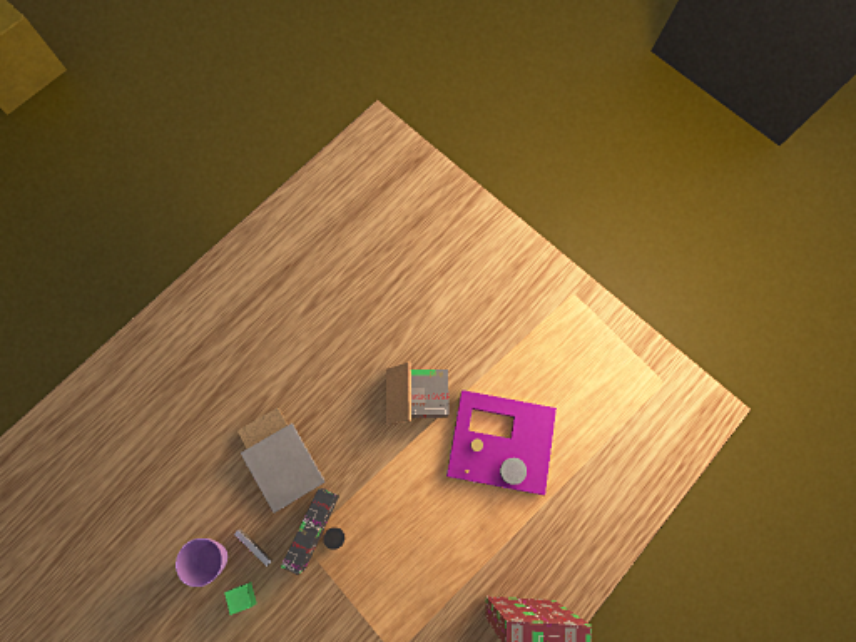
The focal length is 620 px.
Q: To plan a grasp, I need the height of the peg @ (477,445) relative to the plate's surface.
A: roughly 1.1 cm
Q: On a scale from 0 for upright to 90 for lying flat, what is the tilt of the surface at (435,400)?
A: roughly 90 deg
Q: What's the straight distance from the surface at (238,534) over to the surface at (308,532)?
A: roughly 14.0 cm
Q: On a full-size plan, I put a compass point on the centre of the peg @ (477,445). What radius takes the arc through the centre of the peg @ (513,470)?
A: roughly 7.8 cm
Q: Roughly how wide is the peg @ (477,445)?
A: roughly 2.1 cm
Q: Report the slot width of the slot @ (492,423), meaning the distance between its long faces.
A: roughly 4.2 cm
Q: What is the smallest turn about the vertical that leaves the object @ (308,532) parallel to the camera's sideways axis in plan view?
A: roughly 66 deg
